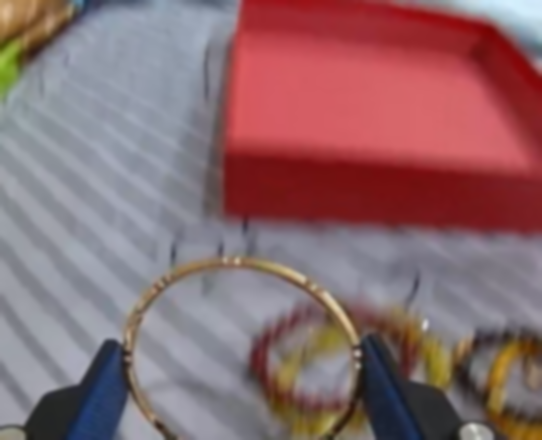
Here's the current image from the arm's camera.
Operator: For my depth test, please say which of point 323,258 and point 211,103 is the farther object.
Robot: point 211,103
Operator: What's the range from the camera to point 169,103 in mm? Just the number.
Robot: 314
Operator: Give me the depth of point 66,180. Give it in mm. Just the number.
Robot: 251
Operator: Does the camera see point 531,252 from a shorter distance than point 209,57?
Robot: Yes.
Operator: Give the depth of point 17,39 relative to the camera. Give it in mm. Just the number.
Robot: 360
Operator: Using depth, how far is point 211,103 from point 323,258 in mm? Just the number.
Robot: 150
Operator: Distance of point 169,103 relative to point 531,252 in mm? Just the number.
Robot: 254
